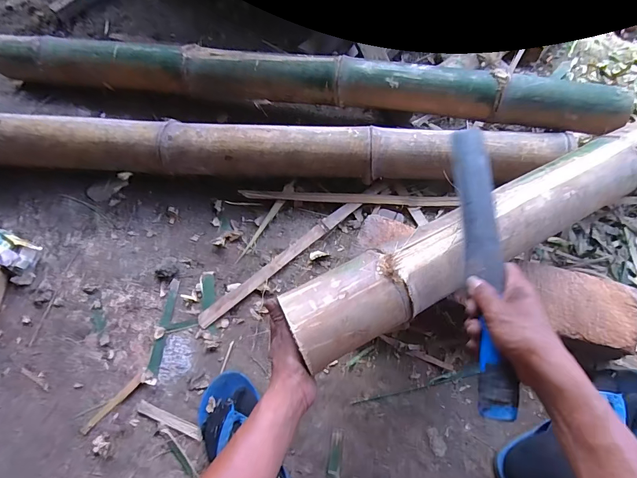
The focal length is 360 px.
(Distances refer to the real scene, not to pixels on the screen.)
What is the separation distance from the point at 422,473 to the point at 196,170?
26.79 inches

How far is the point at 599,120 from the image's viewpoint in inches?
24.80

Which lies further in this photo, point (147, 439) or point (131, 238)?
point (131, 238)

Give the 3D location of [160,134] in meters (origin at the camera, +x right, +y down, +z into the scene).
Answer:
(-0.301, -0.202, 0.732)

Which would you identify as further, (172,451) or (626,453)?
(172,451)

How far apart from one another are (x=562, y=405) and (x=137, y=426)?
2.072 feet

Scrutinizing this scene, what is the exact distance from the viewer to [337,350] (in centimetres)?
43.0

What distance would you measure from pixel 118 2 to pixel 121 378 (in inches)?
43.54

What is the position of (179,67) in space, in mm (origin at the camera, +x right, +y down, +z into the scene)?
(-299, -374, 820)

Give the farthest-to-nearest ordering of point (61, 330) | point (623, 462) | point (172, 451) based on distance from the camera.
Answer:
point (61, 330) → point (172, 451) → point (623, 462)

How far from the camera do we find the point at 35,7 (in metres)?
1.19

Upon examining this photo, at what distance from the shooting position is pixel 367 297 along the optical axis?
0.43m

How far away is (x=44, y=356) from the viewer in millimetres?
692

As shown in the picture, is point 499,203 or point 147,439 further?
point 147,439

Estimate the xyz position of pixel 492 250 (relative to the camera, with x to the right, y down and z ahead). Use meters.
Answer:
(0.206, 0.014, 0.405)

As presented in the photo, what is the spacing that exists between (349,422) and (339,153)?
48.4 cm

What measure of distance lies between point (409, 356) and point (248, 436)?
34.3 cm

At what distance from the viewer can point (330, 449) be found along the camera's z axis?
590mm

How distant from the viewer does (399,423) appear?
1.907ft

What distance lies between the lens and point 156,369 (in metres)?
0.65

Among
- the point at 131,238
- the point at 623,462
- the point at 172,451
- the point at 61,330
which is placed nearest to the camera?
the point at 623,462

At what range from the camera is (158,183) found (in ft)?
2.65

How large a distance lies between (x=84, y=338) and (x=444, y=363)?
0.64 m
